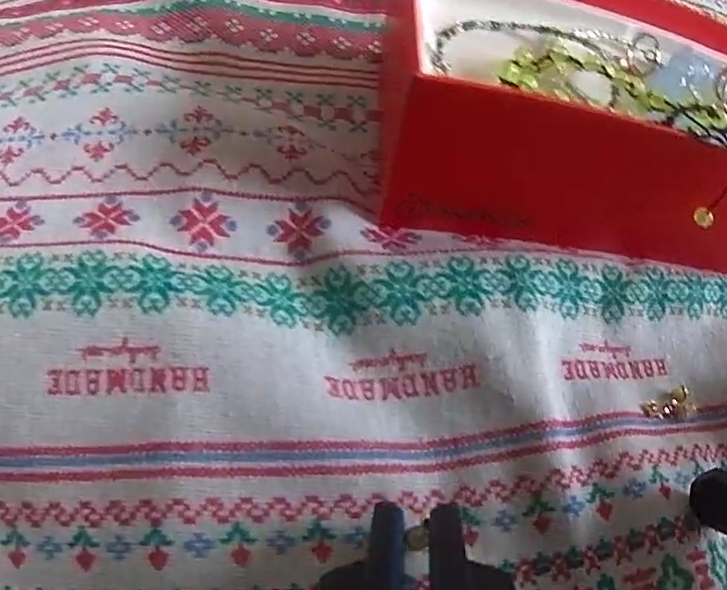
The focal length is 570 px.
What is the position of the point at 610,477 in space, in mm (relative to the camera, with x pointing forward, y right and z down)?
(136, 66, 48)

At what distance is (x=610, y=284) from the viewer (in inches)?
6.55

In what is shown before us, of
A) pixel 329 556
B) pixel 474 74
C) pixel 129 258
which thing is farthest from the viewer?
pixel 474 74

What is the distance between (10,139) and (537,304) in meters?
0.171

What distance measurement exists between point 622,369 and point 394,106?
101 mm

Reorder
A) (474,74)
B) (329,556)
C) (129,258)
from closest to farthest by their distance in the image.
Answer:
(329,556) < (129,258) < (474,74)

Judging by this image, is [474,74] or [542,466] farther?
[474,74]

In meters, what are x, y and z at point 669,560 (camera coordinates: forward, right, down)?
(0.123, 0.081, 0.069)

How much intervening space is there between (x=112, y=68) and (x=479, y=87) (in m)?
0.125

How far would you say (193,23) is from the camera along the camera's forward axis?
0.197m

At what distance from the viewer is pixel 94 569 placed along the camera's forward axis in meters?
0.108

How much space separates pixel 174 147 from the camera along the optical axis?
0.533ft

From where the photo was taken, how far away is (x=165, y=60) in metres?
0.187

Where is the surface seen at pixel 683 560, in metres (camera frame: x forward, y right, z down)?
(0.123, 0.086, 0.069)

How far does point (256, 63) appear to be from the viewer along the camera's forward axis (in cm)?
19.9

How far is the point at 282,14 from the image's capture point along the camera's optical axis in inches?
8.37

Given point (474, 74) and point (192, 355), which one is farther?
point (474, 74)

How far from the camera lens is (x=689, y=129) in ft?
0.450

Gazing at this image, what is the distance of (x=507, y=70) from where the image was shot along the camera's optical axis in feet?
0.512

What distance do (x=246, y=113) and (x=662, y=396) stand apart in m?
0.157

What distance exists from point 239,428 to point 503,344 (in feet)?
0.242

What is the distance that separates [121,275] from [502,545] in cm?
11.8
